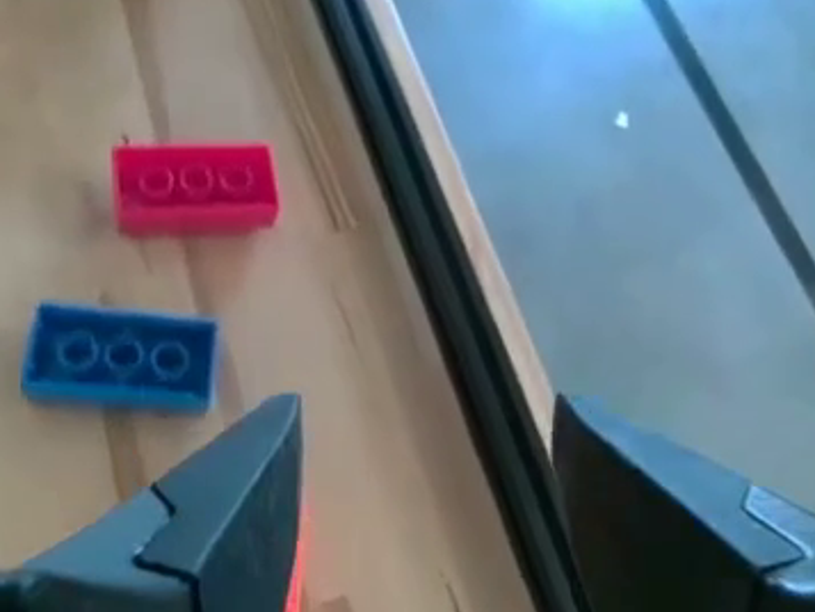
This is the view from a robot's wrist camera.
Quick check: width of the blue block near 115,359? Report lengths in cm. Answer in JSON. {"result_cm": 3.4}
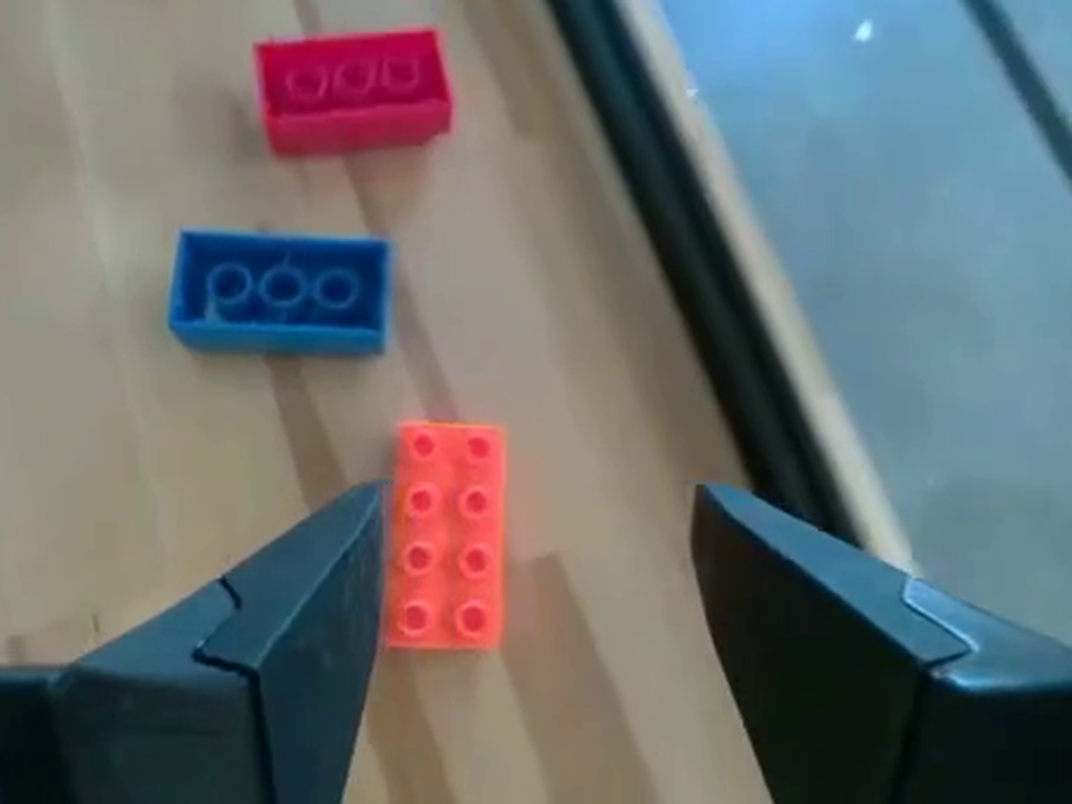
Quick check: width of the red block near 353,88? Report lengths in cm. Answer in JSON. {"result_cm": 3.7}
